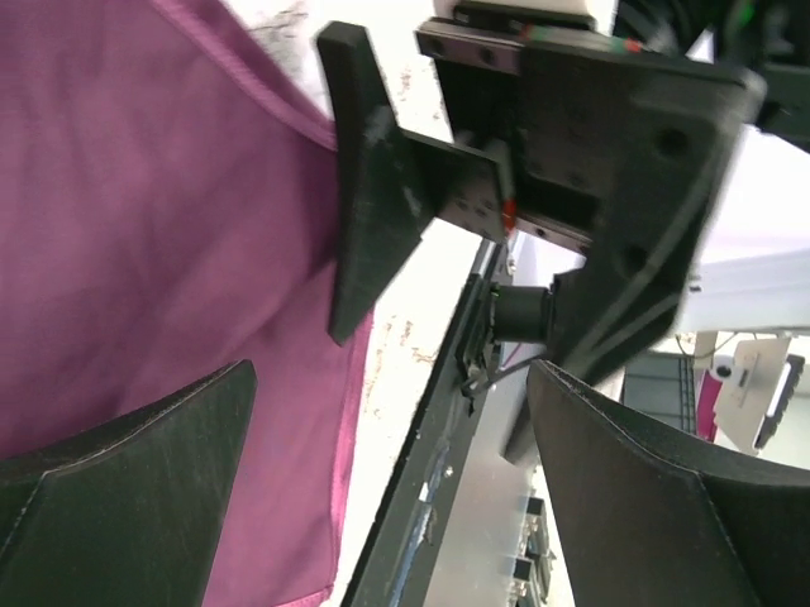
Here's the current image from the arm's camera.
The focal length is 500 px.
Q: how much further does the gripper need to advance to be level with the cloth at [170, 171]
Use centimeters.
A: 6.5
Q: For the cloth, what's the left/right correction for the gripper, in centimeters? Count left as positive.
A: +7.6
